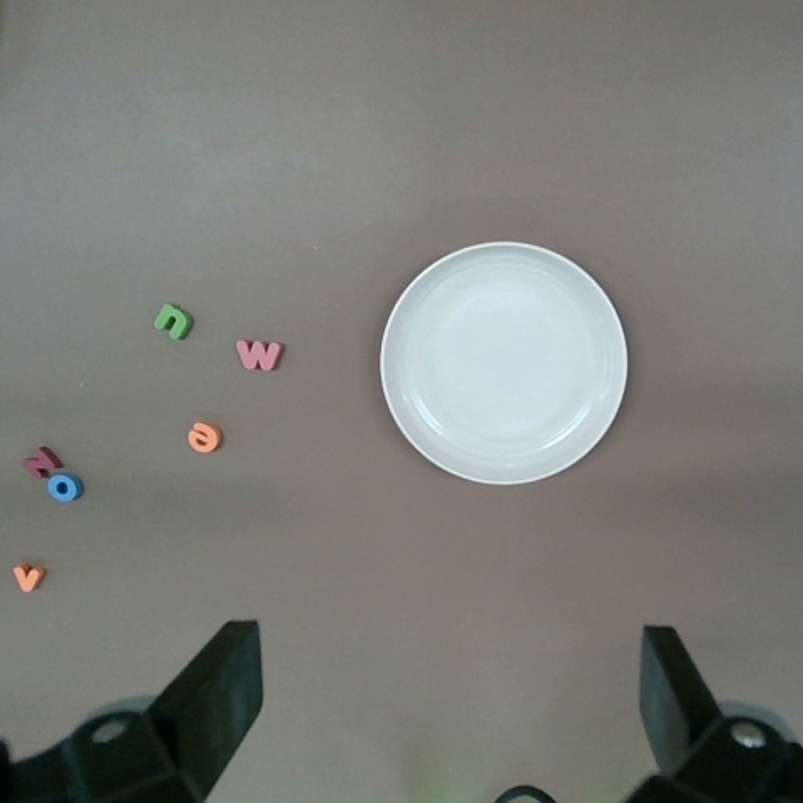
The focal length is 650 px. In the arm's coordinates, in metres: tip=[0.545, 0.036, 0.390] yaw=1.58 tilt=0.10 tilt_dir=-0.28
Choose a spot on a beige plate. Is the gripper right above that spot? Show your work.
Beige plate: pixel (504, 363)
Going straight down, the gripper lands at: (494, 378)
Offset right in the picture ≈ 0.008 m
Offset up in the picture ≈ 0.013 m
Picture right, in the arm's axes = (cos(yaw), sin(yaw)) = (cos(1.58), sin(1.58)) = (-0.009, 1.000)
Picture up, in the arm's axes = (-sin(yaw), cos(yaw)) = (-1.000, -0.009)
Move = offset right * picture right + offset up * picture up = 0.008 * (-0.009, 1.000) + 0.013 * (-1.000, -0.009) = (-0.013, 0.008) m
Target = tip + move = (0.545, 0.036) + (-0.013, 0.008) = (0.532, 0.044) m
Length of the move = sqrt((-0.013)^2 + 0.008^2) = 0.015 m
Lined up (within 0.02 m)? 0.015 < 0.02, so yes
